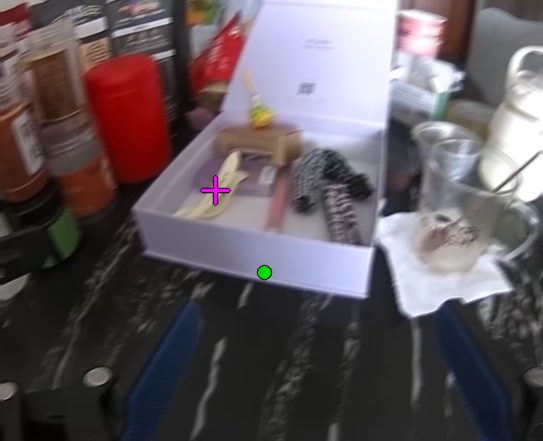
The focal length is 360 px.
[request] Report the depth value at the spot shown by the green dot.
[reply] 0.318 m
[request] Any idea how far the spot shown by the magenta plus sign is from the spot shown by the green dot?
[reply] 0.120 m
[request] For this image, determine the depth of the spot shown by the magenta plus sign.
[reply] 0.391 m
